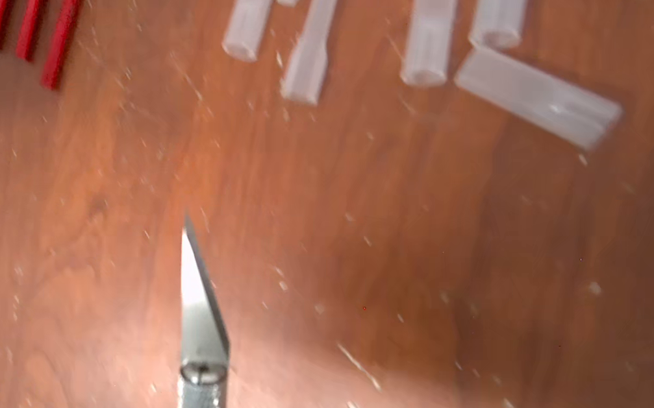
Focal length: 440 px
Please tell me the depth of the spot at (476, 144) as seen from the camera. Around 16.3 centimetres
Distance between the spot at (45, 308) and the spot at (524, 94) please Around 19.8 centimetres
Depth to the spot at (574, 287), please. Around 16.0 centimetres
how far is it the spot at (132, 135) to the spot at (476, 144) Around 12.5 centimetres
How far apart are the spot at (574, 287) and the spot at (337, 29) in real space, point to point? Around 10.8 centimetres
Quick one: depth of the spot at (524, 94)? Around 15.9 centimetres
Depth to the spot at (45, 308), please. Around 17.1 centimetres
